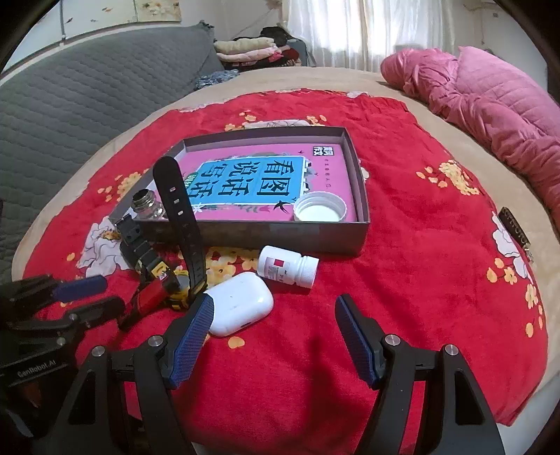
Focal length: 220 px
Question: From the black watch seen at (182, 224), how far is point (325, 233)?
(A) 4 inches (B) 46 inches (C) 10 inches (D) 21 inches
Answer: A

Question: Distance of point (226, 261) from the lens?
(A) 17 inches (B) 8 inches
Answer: B

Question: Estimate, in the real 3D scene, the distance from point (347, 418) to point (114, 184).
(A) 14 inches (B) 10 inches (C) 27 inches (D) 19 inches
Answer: D

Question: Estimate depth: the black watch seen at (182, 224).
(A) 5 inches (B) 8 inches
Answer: A

